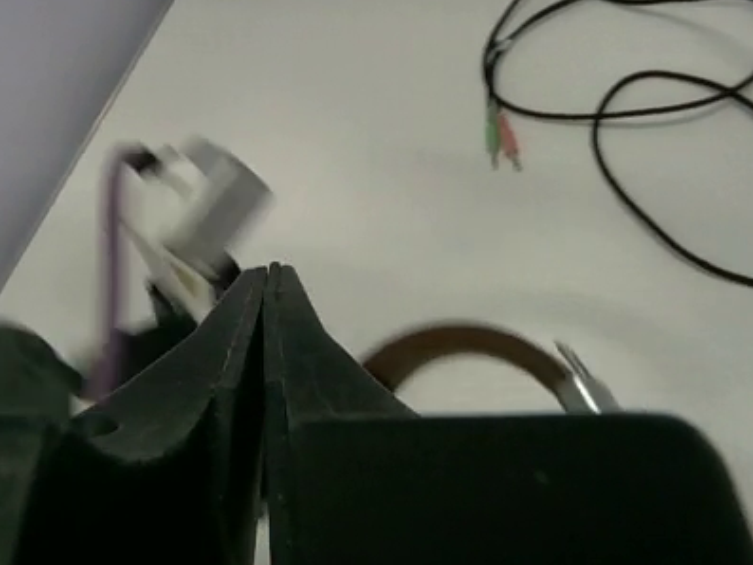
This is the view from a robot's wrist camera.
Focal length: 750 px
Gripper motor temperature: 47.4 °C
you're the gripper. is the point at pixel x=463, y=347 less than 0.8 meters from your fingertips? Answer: Yes
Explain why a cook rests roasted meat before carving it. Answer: Resting lets the meat hold on to more of its juices when it is cut.
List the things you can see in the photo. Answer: Dark gripper, cable with green and pink plugs, curved brown band with a silvery end, blurry white object, purple strip, pale surface
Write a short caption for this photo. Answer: A dark gripper hovers over a pale surface with a looped black cable and a curved brown item.
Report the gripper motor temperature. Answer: 47.4 °C
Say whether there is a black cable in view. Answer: Yes, there is.
